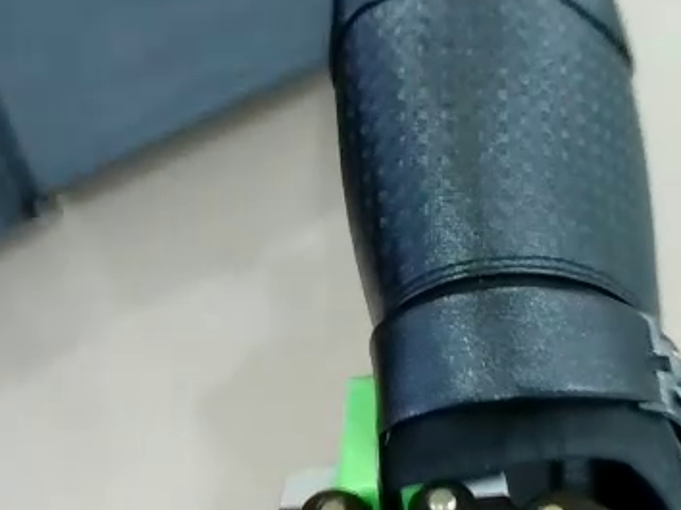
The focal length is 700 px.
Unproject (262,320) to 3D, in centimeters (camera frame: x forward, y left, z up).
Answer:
(39.1, 4.4, -3.7)

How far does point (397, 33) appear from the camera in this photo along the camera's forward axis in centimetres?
15.5

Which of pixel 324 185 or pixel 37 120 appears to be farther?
pixel 324 185

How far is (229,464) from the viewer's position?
1.257 feet

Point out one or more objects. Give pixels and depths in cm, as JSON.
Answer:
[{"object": "black loafer", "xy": [485, 122], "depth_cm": 14.5}]

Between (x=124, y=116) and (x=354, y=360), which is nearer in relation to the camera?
(x=124, y=116)

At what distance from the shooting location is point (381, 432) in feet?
0.455

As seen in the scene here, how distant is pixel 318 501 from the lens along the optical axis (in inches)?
4.79

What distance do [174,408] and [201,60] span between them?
191 mm

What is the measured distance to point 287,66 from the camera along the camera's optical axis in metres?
0.338

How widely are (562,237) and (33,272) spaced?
1.101 ft

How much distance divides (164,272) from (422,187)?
27.4cm

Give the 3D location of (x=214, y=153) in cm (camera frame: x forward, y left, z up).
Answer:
(39.7, 7.3, 5.8)

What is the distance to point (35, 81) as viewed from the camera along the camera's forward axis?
1.048 feet

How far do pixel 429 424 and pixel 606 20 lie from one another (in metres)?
0.110

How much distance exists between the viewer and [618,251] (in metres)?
0.143

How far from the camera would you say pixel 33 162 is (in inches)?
12.80

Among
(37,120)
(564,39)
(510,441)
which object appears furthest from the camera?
(37,120)
